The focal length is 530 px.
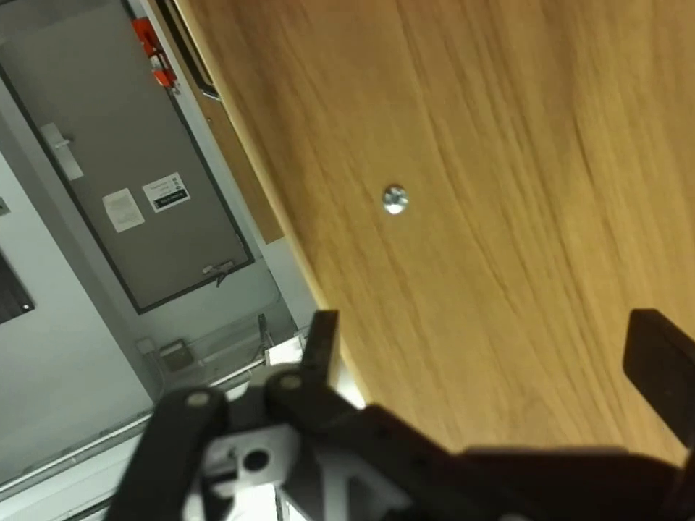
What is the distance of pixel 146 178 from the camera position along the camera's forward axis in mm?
3010

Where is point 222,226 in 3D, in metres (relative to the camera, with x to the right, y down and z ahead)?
(-0.731, -0.203, 3.174)

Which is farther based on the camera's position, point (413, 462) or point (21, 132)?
point (21, 132)

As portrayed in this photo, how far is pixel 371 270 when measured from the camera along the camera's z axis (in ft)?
0.55

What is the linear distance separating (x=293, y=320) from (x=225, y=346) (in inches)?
19.45

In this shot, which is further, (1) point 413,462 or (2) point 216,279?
(2) point 216,279

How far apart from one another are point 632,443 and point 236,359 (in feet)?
10.29

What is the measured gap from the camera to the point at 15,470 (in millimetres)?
3042

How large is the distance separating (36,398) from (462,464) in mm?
3432

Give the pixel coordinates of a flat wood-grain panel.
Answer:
(489, 216)

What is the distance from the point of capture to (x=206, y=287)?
10.755ft

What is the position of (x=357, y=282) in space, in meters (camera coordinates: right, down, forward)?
(0.003, 0.007, 0.167)

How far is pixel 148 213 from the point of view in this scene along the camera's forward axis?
306.7cm

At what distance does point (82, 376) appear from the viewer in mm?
3005

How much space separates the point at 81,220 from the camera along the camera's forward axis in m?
3.00

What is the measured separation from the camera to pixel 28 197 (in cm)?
273.9

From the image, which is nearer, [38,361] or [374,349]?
[374,349]

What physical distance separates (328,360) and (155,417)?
41 millimetres
